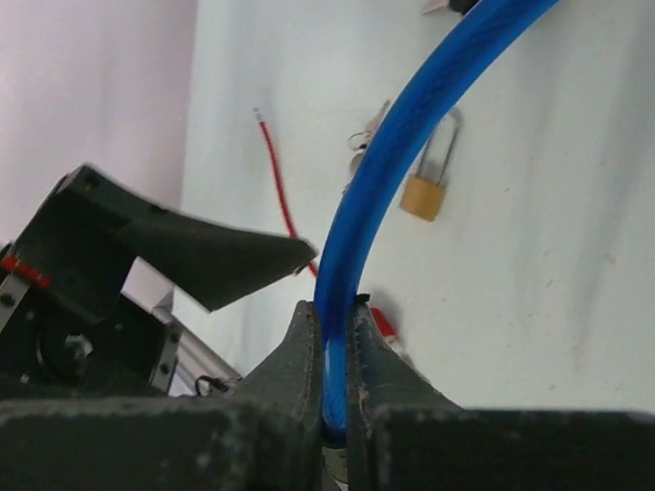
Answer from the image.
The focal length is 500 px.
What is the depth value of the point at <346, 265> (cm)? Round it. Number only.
13
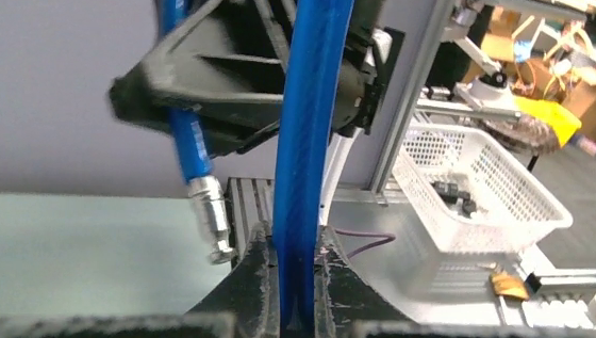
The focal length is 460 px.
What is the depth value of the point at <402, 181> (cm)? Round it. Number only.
94
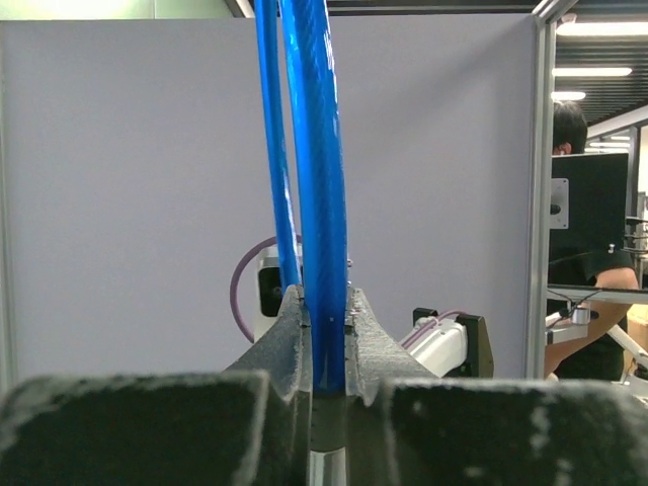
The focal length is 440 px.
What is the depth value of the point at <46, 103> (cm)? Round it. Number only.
82
